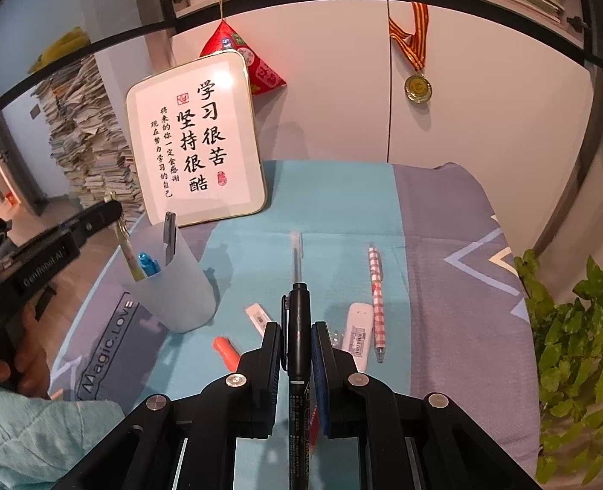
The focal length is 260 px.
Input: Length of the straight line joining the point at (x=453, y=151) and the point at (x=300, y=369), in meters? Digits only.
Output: 0.619
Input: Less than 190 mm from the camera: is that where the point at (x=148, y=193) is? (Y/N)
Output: N
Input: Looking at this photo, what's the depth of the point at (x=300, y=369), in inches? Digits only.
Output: 4.2
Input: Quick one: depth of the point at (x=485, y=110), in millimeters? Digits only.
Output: 418
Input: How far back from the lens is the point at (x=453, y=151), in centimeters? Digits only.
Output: 52.2
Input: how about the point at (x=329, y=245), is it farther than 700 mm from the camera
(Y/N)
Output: N
